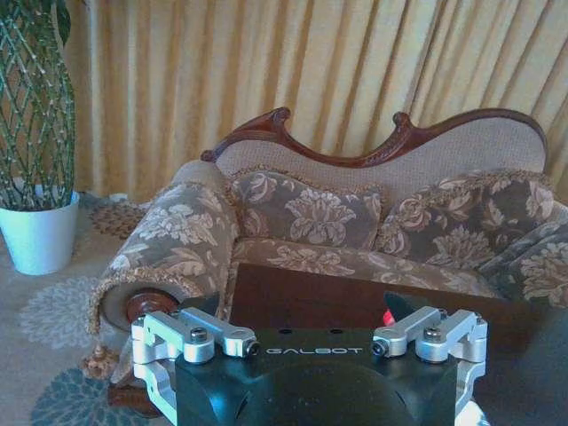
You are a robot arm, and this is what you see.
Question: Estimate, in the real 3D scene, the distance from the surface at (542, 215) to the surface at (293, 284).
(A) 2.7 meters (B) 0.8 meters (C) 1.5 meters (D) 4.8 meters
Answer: C

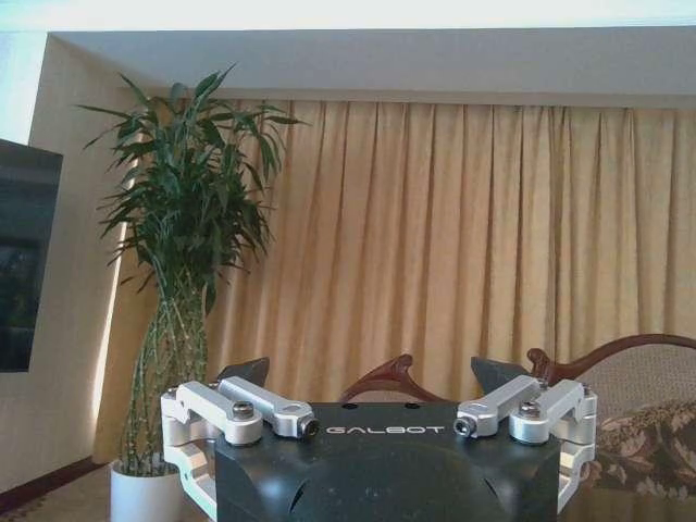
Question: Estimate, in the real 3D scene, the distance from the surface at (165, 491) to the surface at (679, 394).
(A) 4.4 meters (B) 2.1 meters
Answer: B

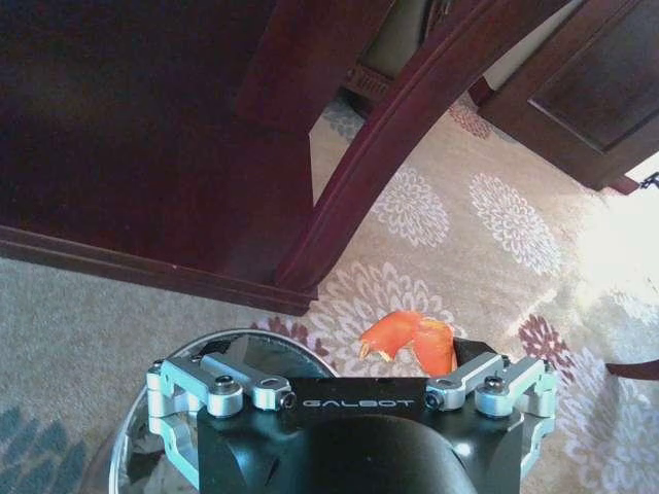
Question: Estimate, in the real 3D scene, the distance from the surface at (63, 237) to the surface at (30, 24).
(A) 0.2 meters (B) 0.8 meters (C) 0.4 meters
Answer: C

